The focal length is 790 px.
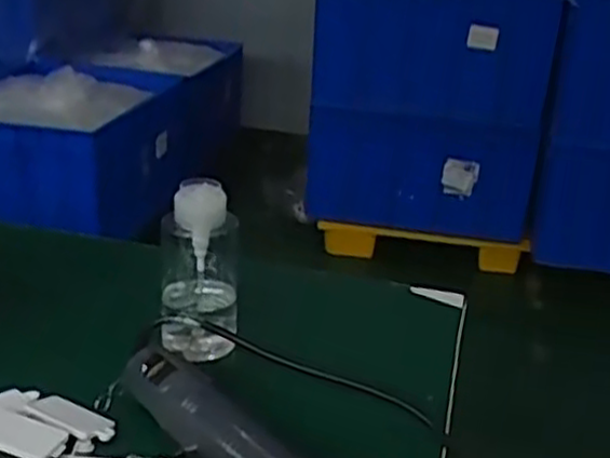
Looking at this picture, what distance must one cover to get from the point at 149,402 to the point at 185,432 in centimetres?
4.0

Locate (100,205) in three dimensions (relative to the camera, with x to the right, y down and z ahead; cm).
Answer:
(-47.3, -5.4, 185.7)

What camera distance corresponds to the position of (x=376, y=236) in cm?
226.2

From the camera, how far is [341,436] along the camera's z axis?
539 millimetres

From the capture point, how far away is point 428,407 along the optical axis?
0.595 m

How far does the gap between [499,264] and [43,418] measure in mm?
1930

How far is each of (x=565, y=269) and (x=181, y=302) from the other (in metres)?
1.894

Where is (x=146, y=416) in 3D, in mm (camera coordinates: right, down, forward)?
(-111, 131, 558)

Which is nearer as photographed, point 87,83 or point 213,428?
point 213,428

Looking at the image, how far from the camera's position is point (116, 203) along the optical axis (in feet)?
6.063

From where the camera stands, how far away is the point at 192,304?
0.655 meters

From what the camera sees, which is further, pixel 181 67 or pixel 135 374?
pixel 181 67

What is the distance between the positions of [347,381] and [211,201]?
0.173 m

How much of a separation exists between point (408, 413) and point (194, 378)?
154 millimetres

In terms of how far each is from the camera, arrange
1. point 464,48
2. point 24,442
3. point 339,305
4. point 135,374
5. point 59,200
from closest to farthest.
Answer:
point 24,442, point 135,374, point 339,305, point 59,200, point 464,48

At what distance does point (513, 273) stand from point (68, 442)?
77.22 inches

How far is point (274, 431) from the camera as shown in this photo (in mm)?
518

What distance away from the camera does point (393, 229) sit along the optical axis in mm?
2267

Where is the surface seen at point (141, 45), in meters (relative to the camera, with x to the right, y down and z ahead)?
(-0.540, -0.607, 2.648)

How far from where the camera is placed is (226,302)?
2.162 ft

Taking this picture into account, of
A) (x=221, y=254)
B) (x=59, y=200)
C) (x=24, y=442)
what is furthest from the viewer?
(x=59, y=200)

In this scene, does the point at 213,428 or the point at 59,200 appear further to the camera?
the point at 59,200

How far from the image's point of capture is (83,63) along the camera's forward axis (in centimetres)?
236.7
